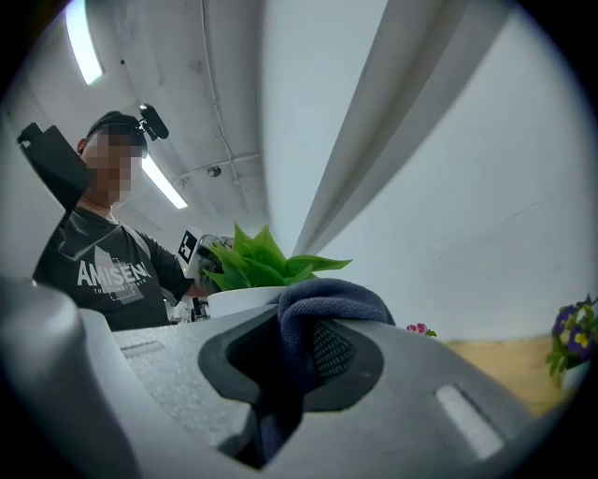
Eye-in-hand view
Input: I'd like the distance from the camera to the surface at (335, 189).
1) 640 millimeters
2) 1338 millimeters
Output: 1)
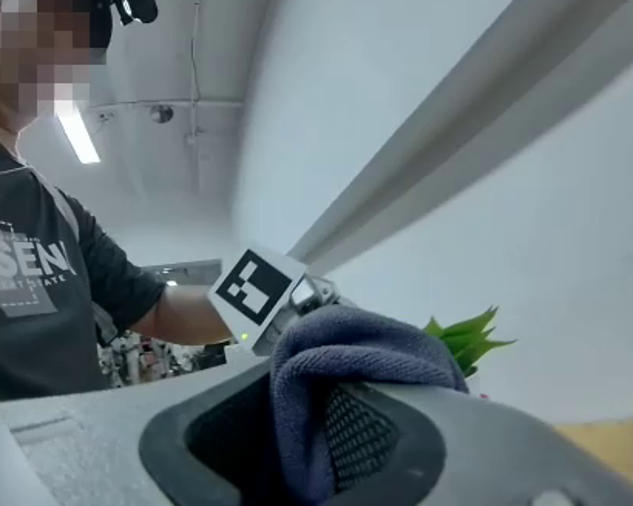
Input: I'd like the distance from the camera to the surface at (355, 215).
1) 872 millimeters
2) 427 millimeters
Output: 1)
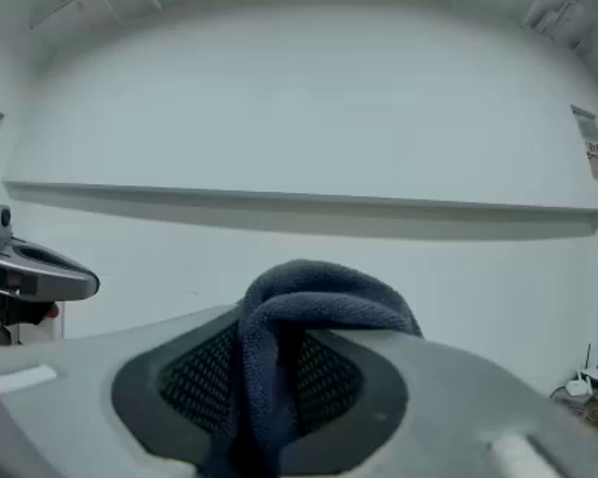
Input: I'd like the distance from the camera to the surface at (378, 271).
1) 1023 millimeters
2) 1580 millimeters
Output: 1)
